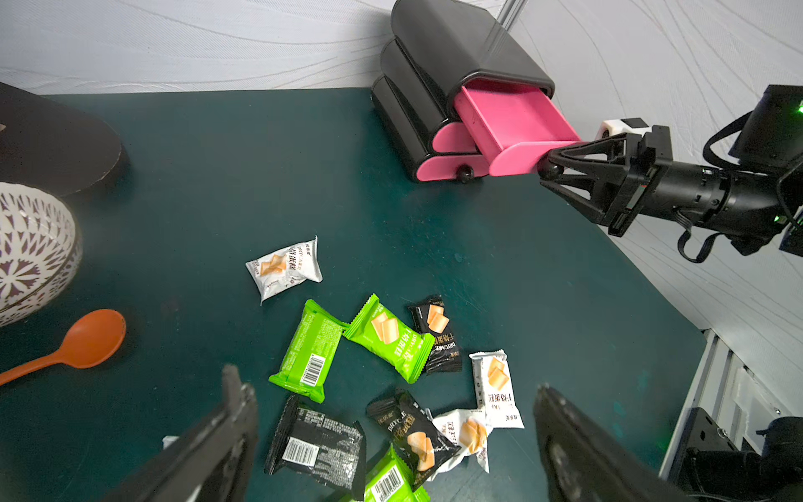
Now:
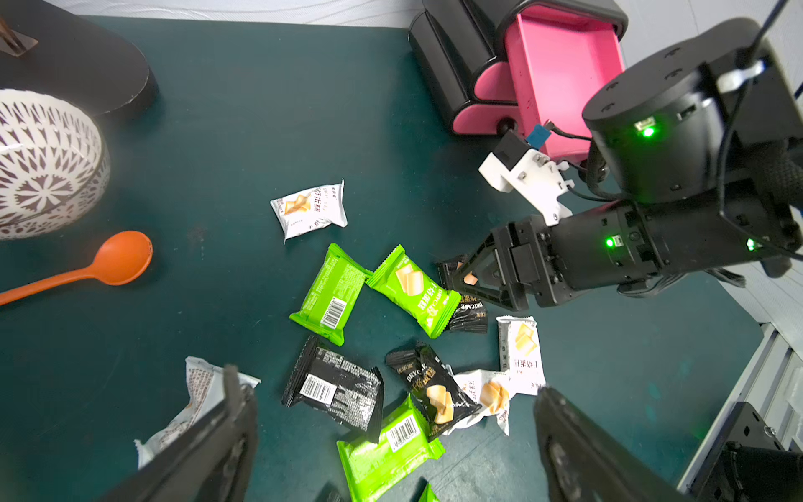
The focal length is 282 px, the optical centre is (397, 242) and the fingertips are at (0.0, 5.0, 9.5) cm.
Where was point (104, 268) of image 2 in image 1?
[73, 352]
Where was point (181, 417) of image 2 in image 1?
out of view
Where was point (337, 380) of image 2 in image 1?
[320, 440]
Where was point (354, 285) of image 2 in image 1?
[331, 339]
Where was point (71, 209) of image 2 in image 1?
[42, 297]
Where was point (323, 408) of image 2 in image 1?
[307, 471]
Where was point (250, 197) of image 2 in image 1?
[224, 261]
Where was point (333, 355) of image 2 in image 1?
[314, 414]
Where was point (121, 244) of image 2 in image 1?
[91, 325]
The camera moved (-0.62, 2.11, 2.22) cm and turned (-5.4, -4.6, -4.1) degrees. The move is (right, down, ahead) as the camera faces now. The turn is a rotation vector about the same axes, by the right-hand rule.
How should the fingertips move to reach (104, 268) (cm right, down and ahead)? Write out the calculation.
Match in image 1: (73, 352)
Lens distortion: small, but non-square pixels can throw off triangulation
Depth by eye ≈ 21.7 cm
Right of the camera = (x - centre x) * depth / focal length = (104 - 397) * 21.7 / 282 = -22.5 cm
Down from the camera = (y - centre y) * depth / focal length = (268 - 242) * 21.7 / 282 = 2.0 cm
From the fingertips = (right, down, depth) - fingertips = (-22.5, 2.0, 21.7) - (0.0, 5.0, 9.5) = (-22.5, -3.0, 12.2) cm
Would the fingertips close on that exact spot? no
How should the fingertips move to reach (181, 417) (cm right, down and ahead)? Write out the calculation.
Match in image 1: out of view, so can't triangulate
Depth by eye ≈ 19.6 cm
Right of the camera ≈ -15.0 cm
Down from the camera ≈ 11.4 cm
From the fingertips = (right, down, depth) - fingertips = (-15.0, 11.4, 19.6) - (0.0, 5.0, 9.5) = (-15.0, 6.4, 10.1) cm
Would the fingertips close on that exact spot? no
